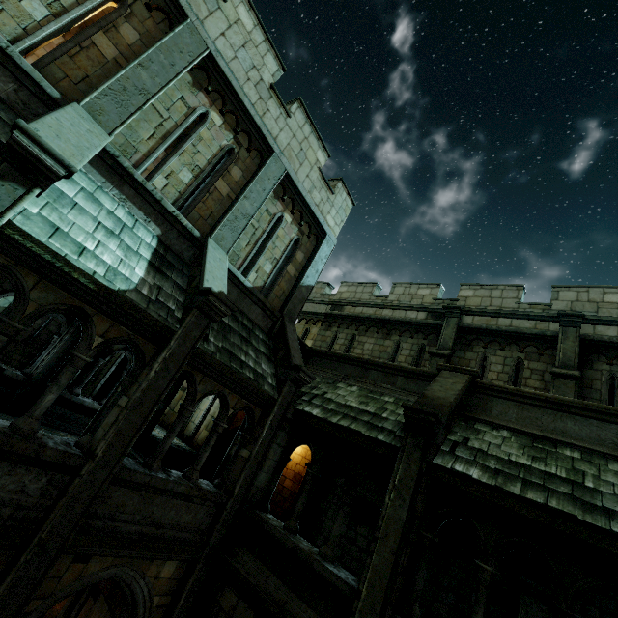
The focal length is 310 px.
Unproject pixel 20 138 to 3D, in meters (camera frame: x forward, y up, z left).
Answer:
(3.67, 2.02, 3.42)

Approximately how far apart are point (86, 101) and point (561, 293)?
13.9m

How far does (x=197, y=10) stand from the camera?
6.84 metres

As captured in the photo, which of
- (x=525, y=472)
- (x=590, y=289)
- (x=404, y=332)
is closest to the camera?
(x=525, y=472)

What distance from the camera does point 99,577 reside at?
17.2 feet

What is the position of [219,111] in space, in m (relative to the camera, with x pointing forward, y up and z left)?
(7.62, 4.87, 2.20)

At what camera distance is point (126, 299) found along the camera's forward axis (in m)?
5.03

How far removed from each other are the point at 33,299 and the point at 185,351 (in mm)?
2315

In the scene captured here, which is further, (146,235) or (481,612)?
(146,235)

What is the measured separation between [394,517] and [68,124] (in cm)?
832

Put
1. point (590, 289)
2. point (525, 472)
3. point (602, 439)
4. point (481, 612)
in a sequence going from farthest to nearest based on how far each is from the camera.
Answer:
point (590, 289), point (602, 439), point (525, 472), point (481, 612)

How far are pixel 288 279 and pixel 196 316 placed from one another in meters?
4.39

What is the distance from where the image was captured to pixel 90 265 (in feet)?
15.3

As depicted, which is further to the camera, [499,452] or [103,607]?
[103,607]

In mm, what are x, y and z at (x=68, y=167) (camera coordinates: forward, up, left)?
(4000, 1831, 3119)

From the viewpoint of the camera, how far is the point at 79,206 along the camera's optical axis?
5047mm

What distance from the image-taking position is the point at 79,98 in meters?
5.56

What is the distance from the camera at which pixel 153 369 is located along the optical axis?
530 centimetres

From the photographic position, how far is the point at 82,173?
18.0 ft

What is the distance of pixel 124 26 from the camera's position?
6.00 metres

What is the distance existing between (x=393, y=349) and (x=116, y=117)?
37.2ft

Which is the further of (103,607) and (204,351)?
(103,607)

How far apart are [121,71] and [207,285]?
4.25 meters
